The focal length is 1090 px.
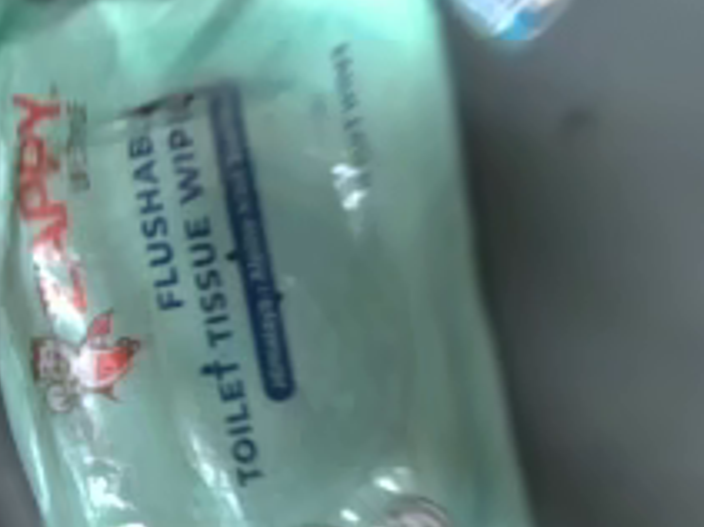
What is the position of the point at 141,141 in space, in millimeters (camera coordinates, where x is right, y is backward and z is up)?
(-29, -153, 17)

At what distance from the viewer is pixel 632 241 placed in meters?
0.19

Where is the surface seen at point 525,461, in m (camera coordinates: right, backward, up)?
(0.030, -0.190, -0.035)

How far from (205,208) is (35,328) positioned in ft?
0.10

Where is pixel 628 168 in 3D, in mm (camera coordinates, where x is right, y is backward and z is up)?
(49, -188, 17)

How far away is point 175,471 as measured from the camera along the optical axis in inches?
6.33

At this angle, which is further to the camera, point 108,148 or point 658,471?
point 658,471

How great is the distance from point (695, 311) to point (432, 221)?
57mm

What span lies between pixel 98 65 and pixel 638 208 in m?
0.09

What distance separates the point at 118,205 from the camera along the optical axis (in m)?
0.15

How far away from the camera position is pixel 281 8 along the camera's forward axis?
0.15 meters

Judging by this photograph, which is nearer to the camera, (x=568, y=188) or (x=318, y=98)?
(x=318, y=98)

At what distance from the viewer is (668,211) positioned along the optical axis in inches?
7.42

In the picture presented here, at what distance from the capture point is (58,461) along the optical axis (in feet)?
0.52

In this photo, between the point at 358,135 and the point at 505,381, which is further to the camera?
the point at 505,381

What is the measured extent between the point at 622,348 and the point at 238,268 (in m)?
0.07

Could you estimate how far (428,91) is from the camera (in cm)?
16.1

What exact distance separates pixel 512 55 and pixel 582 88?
14 mm

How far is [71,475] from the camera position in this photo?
0.16 m

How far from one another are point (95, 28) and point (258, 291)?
0.04 metres

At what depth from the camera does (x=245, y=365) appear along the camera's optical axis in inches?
6.24
